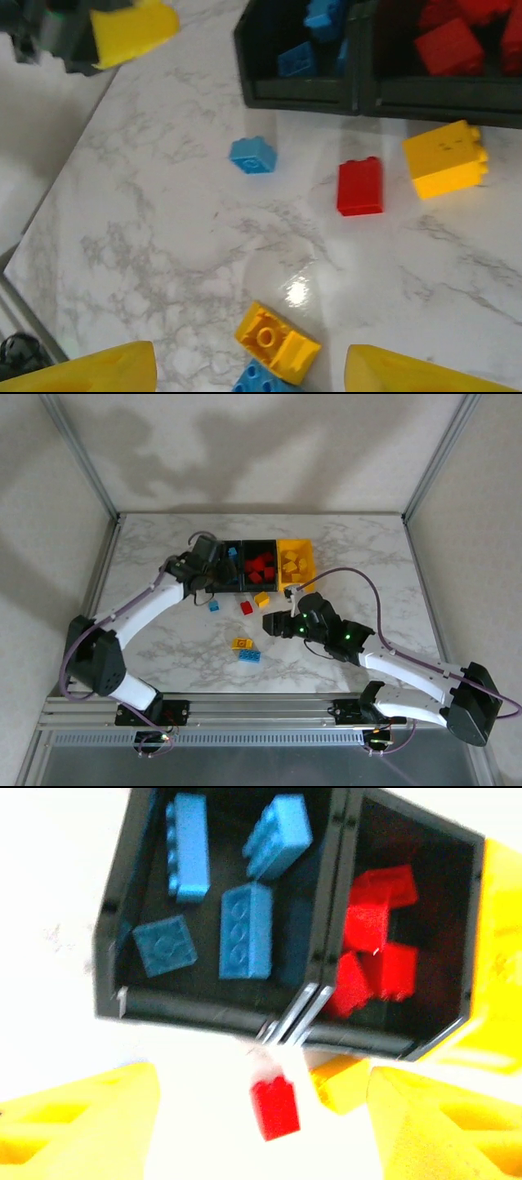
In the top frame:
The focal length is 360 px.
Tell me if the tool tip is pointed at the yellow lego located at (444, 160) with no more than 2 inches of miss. No
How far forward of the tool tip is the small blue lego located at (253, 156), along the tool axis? 24.0 centimetres
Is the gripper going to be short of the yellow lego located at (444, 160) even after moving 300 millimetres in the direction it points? No
